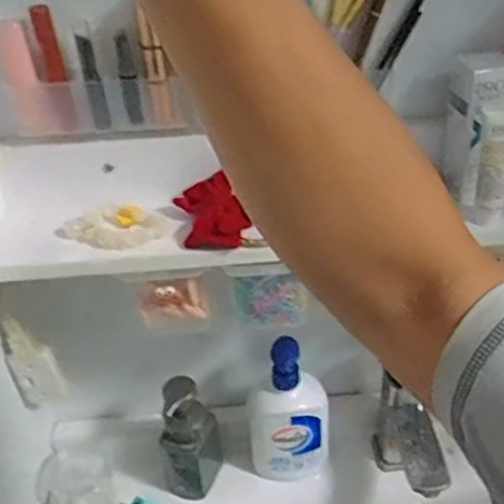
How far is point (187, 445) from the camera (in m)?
0.714
